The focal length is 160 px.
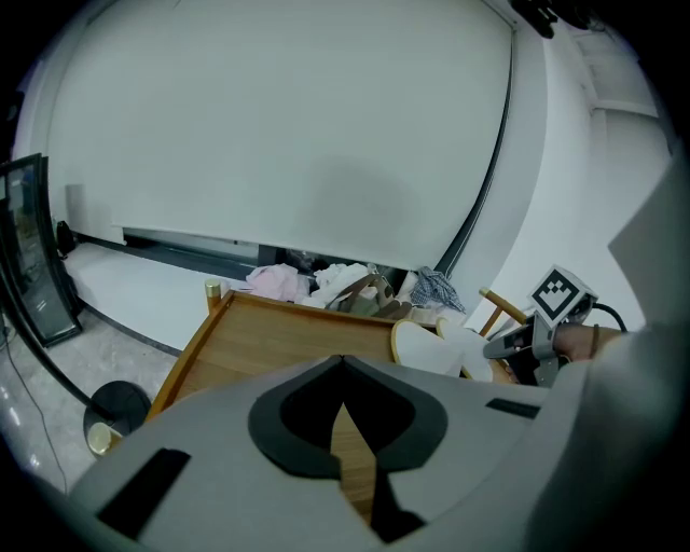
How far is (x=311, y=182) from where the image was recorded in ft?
1.69

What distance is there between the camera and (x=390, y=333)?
1.015 feet

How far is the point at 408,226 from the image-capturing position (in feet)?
2.21

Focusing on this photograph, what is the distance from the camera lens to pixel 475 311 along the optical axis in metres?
0.61

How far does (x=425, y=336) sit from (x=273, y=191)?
2.030ft

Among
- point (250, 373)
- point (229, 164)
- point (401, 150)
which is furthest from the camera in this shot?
point (401, 150)

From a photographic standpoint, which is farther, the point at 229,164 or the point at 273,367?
the point at 229,164

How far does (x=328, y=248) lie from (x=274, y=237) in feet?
0.72

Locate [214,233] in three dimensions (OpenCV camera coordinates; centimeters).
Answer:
(-49.3, -17.5, 52.8)

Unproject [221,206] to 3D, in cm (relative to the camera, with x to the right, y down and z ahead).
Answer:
(-43.4, -26.2, 48.7)

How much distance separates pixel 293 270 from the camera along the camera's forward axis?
27.77 inches

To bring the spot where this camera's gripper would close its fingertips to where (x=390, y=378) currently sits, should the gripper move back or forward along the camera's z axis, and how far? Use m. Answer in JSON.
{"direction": "back", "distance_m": 0.037}

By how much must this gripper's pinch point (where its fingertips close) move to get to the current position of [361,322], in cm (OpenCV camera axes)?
(3.3, 3.5, 19.9)

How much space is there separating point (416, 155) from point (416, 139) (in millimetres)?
63

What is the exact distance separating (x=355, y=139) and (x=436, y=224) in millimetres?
517

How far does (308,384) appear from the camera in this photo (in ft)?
0.23

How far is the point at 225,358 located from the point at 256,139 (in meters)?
0.62

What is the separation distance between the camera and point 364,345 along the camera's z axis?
10.52 inches

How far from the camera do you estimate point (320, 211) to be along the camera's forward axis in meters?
0.58

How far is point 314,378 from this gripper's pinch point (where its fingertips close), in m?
0.04

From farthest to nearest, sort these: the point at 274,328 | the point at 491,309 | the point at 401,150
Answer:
the point at 491,309
the point at 401,150
the point at 274,328

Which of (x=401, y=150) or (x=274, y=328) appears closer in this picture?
(x=274, y=328)

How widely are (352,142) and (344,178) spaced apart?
12.9cm

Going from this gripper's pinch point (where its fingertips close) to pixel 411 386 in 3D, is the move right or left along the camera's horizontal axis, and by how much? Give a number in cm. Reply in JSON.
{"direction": "right", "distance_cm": 2.5}

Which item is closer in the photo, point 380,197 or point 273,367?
point 273,367

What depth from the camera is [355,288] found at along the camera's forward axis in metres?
0.58

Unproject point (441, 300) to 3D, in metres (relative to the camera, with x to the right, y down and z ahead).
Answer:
(0.436, 0.096, 0.633)
